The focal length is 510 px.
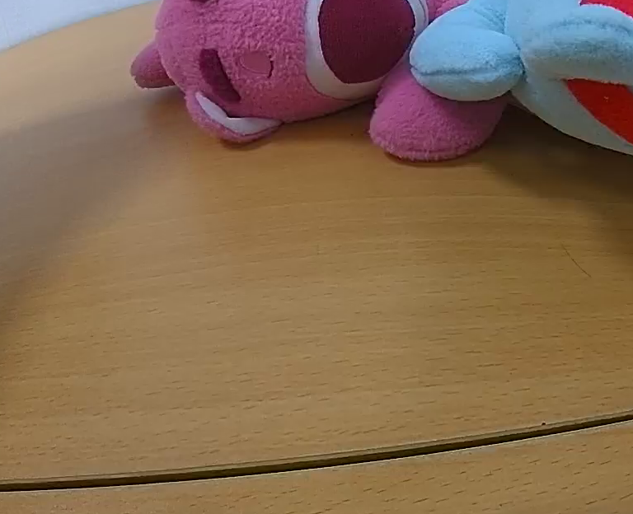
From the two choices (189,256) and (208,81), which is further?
(208,81)

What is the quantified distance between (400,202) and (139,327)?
107 mm

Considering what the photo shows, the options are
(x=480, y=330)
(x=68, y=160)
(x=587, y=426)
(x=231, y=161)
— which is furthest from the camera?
(x=68, y=160)

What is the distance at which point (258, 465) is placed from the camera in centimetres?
11.7

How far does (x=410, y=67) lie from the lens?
0.648ft

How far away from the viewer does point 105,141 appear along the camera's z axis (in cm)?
27.8

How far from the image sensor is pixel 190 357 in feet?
0.480

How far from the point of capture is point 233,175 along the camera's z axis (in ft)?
0.731

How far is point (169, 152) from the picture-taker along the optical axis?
25.1cm

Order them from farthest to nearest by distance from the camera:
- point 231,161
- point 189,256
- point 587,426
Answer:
point 231,161
point 189,256
point 587,426

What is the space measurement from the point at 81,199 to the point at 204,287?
0.348ft

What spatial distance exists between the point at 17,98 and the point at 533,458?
1.627ft

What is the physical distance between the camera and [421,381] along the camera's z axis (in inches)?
5.20

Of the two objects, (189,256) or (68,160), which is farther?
(68,160)

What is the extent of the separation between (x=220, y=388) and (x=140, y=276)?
0.209ft

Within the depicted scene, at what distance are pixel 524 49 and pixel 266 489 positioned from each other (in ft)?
0.475

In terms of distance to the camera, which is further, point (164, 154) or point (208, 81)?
point (164, 154)

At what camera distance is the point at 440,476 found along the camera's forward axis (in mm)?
110

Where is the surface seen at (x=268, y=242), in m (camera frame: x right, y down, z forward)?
(-0.017, -0.005, 0.183)

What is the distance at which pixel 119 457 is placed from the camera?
122mm

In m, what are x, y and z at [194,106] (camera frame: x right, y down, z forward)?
(-0.060, -0.076, 0.239)

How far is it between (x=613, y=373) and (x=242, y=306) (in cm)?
11.7

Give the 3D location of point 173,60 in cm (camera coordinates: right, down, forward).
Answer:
(-7.0, -9.9, 22.8)
